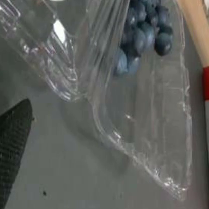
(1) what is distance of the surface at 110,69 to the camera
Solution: 20.5 centimeters.
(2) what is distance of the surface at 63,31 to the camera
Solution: 16.9 centimeters.
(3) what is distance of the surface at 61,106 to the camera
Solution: 15.9 centimeters.
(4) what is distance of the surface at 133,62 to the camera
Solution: 21.2 centimeters.
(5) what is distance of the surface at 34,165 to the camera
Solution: 13.6 centimeters.
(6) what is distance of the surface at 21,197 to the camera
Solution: 12.7 centimeters.
